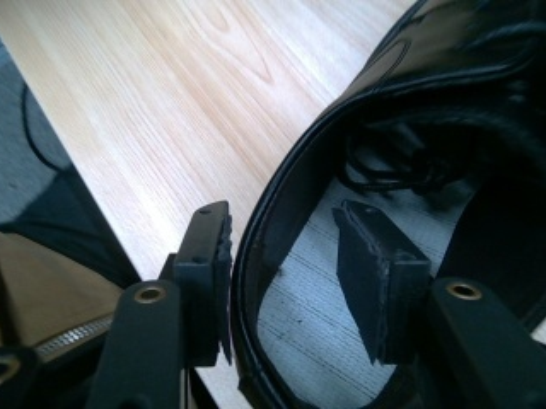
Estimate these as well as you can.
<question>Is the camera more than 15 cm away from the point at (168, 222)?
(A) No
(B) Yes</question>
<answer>B</answer>
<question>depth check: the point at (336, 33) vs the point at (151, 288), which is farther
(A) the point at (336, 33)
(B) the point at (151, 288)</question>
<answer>A</answer>
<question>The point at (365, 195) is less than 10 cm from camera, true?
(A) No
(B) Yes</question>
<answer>A</answer>
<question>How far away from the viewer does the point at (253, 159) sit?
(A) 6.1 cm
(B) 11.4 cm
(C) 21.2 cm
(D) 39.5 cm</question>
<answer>C</answer>
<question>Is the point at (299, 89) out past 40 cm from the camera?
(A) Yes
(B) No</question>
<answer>B</answer>
